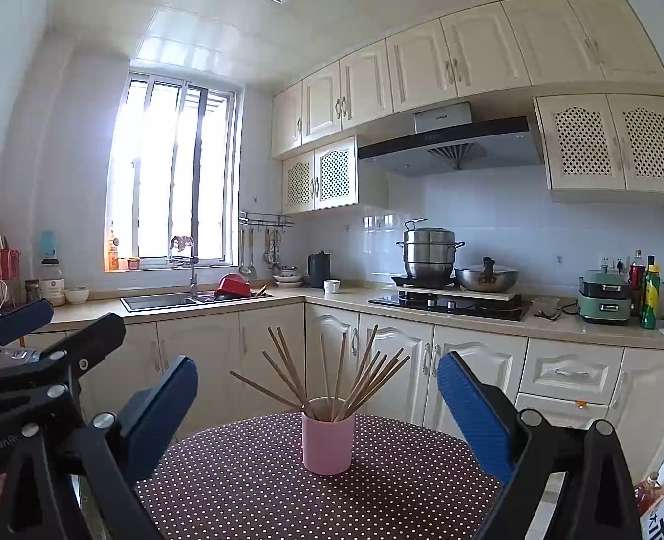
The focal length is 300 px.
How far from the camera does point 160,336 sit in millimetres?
1133

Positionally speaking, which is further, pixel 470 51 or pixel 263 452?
pixel 470 51

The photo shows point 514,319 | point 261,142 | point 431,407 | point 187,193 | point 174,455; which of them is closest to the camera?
point 174,455

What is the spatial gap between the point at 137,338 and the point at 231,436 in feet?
2.790

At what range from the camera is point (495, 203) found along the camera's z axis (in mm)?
1443

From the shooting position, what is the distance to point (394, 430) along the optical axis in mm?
510

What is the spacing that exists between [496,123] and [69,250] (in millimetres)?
2164

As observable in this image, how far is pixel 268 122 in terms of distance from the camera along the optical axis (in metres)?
2.138

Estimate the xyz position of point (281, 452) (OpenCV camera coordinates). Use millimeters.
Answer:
(-84, 315, 446)

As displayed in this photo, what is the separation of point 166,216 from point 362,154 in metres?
1.284

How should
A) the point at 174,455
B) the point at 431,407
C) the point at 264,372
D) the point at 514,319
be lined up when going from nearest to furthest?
the point at 174,455 → the point at 514,319 → the point at 431,407 → the point at 264,372

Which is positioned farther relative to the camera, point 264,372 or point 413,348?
point 264,372

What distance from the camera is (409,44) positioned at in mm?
1256

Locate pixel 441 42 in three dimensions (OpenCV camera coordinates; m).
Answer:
(0.569, -1.143, 1.129)

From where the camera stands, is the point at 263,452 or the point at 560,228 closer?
the point at 263,452

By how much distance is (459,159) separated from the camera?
1.372 m

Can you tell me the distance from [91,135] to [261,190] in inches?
51.00

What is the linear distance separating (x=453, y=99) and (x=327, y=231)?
1.450 meters

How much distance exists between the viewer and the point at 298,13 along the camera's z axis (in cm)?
118.8

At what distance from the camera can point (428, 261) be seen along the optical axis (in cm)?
141.1

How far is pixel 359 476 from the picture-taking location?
386 mm

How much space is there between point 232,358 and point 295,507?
1174mm

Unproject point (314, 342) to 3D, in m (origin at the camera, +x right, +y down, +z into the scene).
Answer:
(-0.096, 0.412, 1.692)
